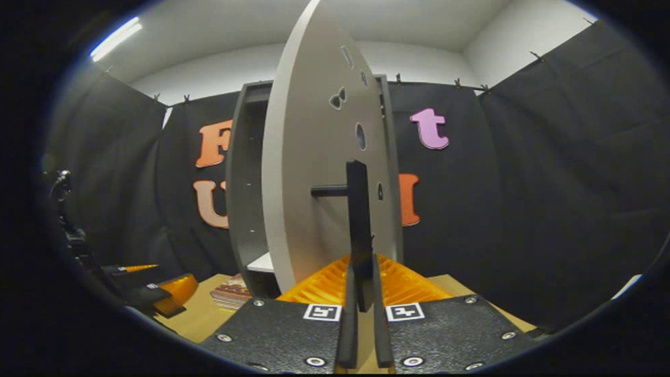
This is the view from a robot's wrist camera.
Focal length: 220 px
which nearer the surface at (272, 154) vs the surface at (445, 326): surface at (445, 326)
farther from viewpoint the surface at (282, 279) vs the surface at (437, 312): surface at (282, 279)
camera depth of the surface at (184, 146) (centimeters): 88.2
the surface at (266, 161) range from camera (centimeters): 11.3
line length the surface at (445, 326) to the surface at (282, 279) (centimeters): 9.0
